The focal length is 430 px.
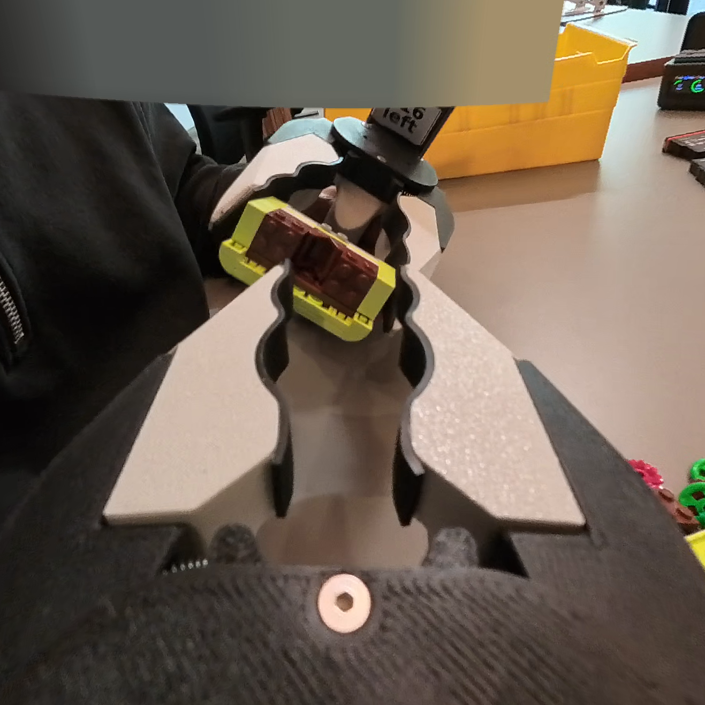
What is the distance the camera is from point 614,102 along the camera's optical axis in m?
0.379

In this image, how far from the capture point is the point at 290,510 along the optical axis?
8.24 inches

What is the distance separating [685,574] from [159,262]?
0.283m

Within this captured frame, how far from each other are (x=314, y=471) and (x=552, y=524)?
167 millimetres

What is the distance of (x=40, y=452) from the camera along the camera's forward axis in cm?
20.0

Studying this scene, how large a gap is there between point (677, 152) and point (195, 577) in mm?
521

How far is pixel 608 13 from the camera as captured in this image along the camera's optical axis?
1000 mm

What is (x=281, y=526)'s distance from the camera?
0.673 feet

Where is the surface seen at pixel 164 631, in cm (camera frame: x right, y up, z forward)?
(-2.1, -3.0, 5.1)

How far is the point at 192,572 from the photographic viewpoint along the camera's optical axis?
55 mm

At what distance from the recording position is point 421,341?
0.100m

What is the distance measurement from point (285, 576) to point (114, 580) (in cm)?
2.3

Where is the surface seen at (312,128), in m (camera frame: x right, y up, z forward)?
(-0.022, 0.127, 0.230)

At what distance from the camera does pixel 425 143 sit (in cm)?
26.4

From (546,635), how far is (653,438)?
0.189 m

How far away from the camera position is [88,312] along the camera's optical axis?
8.90 inches

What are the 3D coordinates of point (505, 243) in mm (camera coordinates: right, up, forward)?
(124, 91, 343)
